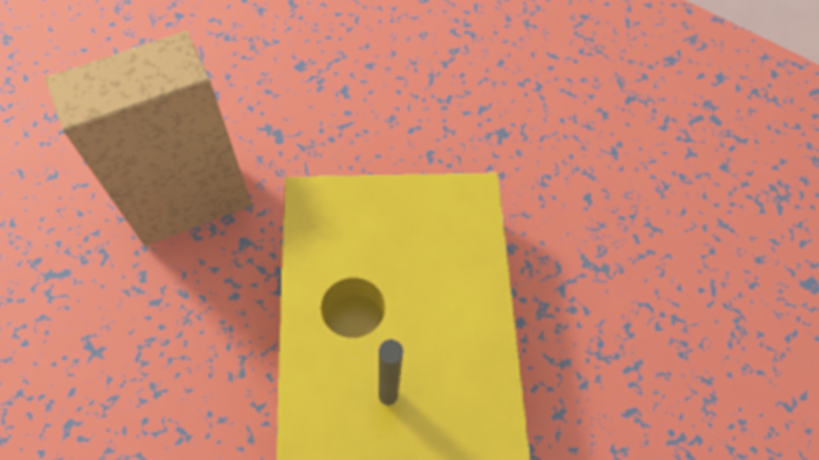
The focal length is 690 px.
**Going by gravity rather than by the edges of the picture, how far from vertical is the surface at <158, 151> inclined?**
Approx. 0 deg

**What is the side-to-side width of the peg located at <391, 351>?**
Approx. 0.8 centimeters

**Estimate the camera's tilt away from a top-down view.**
Approx. 27 deg

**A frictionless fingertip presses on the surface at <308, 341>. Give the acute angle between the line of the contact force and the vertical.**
Approx. 0 deg

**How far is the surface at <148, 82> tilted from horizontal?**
Approx. 0 deg

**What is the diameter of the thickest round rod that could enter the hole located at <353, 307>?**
Approx. 2.7 centimeters

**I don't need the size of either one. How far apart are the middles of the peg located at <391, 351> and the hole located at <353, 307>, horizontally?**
Approx. 4.0 centimeters

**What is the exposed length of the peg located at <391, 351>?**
Approx. 6.0 centimeters

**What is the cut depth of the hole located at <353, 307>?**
Approx. 2.2 centimeters

